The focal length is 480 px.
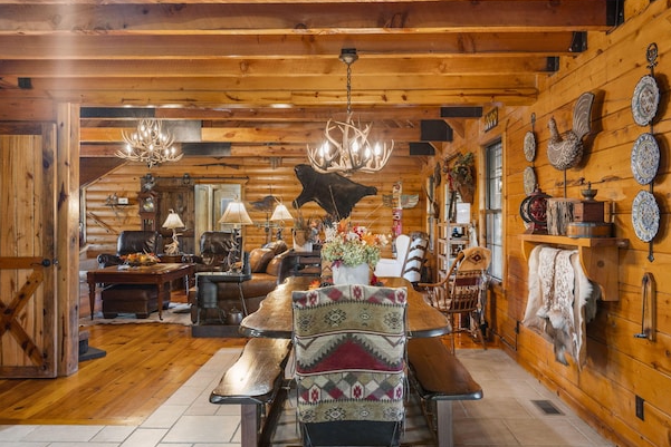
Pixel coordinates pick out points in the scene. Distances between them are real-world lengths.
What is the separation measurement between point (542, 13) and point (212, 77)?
265cm

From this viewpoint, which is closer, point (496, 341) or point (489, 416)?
point (489, 416)

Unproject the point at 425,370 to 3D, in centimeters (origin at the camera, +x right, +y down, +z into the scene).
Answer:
(45, 74, 238)

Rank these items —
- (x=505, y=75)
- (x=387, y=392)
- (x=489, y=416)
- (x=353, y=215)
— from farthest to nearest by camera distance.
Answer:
(x=353, y=215) → (x=505, y=75) → (x=489, y=416) → (x=387, y=392)

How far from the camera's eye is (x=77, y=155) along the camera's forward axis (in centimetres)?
406

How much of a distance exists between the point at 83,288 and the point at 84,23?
7154 mm

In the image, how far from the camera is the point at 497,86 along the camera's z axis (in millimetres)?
3992

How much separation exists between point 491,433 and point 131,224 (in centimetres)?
965

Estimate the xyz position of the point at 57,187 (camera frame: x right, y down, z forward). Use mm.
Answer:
(-2237, -287, 3850)

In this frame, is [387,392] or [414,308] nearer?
[387,392]

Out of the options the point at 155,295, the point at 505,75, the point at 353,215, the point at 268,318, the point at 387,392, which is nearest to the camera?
the point at 387,392

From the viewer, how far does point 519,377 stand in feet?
12.5

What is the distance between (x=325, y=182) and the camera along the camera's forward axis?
6.14 m

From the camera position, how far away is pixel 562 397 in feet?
10.9

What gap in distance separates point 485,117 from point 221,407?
3.96 m

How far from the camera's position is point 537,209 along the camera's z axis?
346 cm

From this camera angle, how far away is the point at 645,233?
2.31m

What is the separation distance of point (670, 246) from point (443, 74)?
2.13 metres

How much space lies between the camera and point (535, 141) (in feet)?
12.5

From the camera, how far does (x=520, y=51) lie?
3213 millimetres

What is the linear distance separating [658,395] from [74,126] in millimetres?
4515

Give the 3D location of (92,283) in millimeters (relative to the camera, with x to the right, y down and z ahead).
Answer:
(-3053, 757, 5995)
